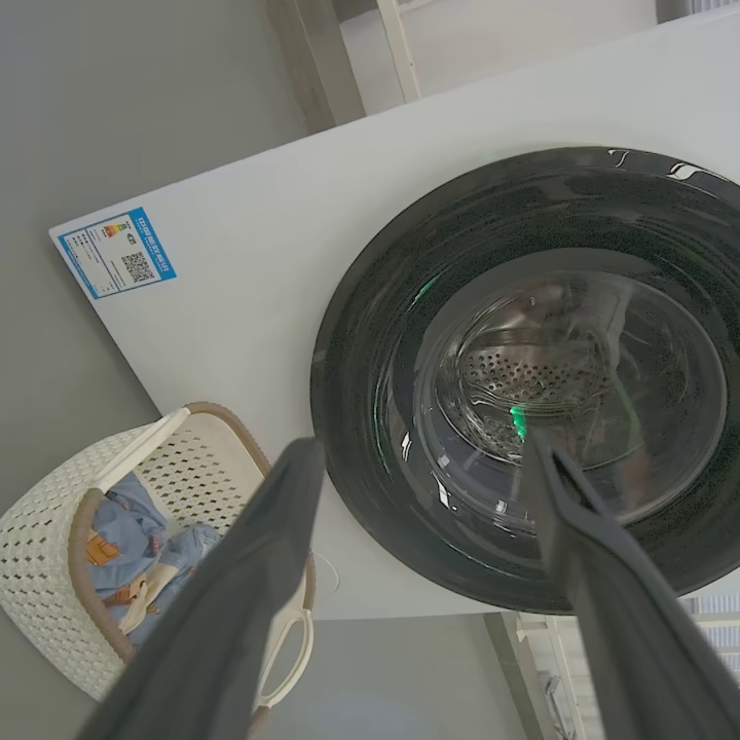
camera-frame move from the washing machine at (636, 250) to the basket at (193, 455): 40.6 cm left, 18.4 cm down and 12.2 cm forward
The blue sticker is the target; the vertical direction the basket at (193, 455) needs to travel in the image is up.
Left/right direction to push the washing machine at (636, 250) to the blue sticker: left.
